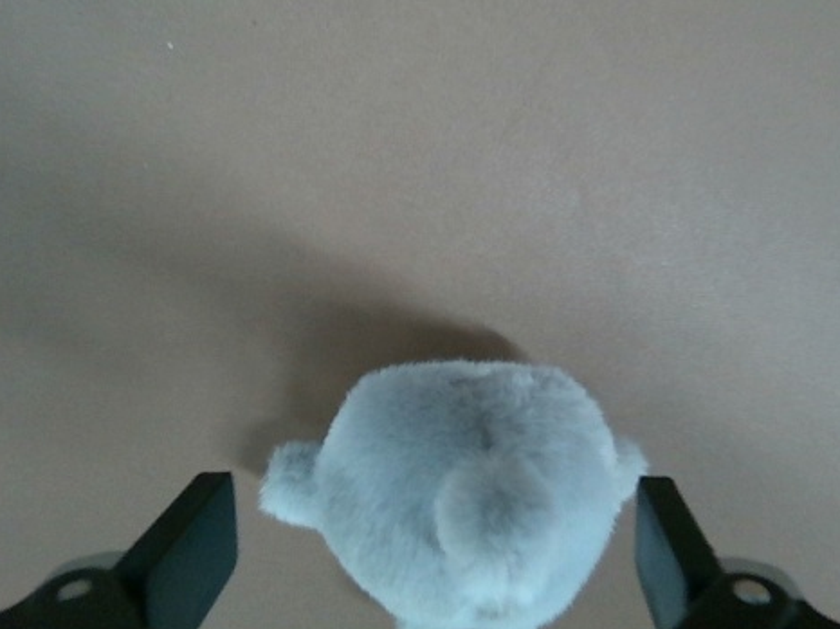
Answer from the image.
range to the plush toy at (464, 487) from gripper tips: 1.9 cm.
